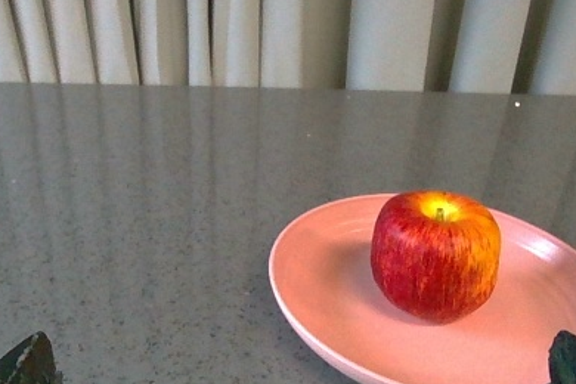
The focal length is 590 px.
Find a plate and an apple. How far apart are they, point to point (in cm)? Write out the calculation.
Plate: pixel (505, 358), depth: about 31.4 cm
Apple: pixel (434, 254), depth: about 30.2 cm
Difference across the image: about 7.0 cm
Depth difference = 31.4 - 30.2 = 1.2 cm
Total distance = sqrt(difference across the image^2 + depth difference^2) = sqrt(7.0^2 + 1.2^2) = 7.1 cm
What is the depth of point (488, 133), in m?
0.62
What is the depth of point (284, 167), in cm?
53.4
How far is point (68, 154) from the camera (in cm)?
55.1
